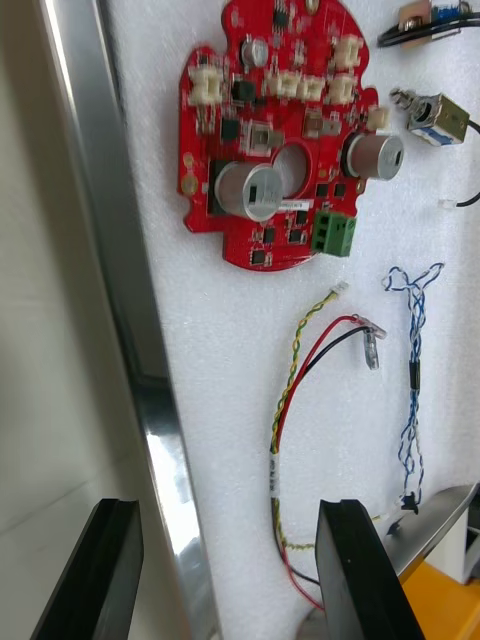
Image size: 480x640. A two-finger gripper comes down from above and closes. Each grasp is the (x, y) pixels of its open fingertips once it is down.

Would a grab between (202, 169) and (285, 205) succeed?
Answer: Yes

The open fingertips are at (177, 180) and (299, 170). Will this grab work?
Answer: Yes

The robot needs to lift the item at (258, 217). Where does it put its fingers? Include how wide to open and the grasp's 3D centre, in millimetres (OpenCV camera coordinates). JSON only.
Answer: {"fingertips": [[243, 122], [247, 254]], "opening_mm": 40, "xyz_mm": [4, -41, 125]}

